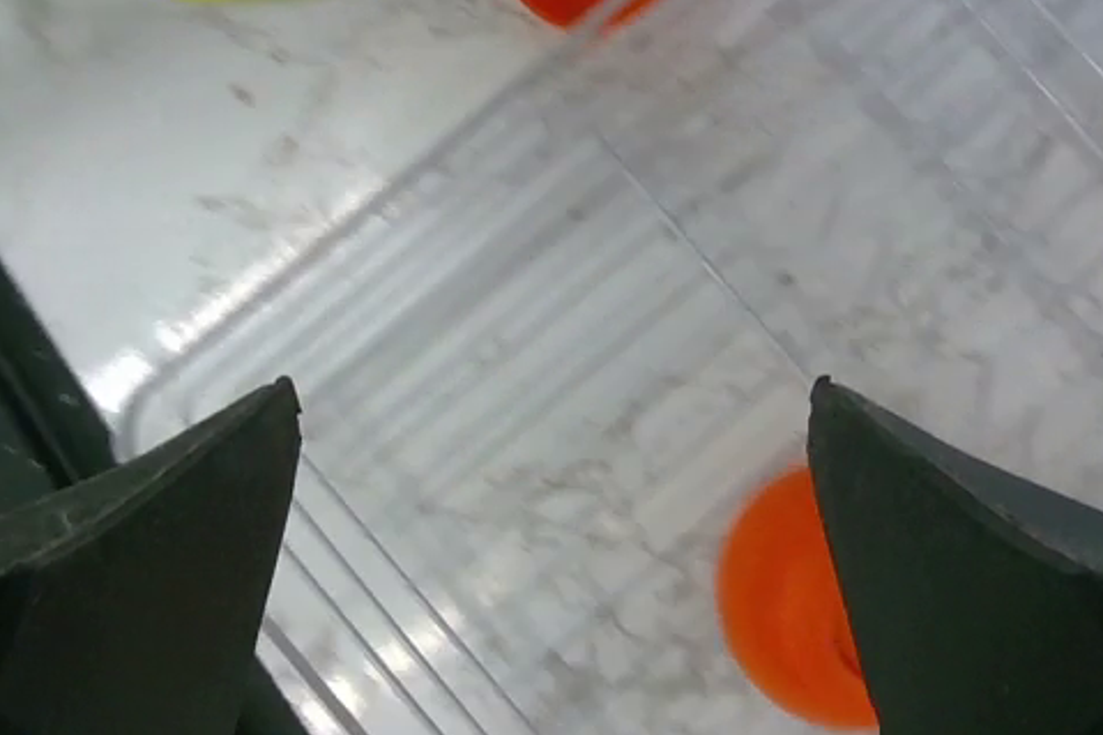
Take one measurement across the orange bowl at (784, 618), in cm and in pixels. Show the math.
Physical span ~ 8.8 cm
Opposite edges: (752, 500), (813, 723)
Span in the image = sqrt((813 - 752)**2 + (723 - 500)**2) = 231 px
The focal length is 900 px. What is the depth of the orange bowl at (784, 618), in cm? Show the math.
Distance = focal length * physical span / span in the image = 900 * 8.8 / 231 = 34.3 cm
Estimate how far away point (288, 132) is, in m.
0.430
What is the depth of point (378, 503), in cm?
41.6
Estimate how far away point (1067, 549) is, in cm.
8.2
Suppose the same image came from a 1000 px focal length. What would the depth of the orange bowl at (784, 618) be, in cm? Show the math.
Distance = focal length * physical span / span in the image = 1000 * 8.8 / 231 = 38.1 cm
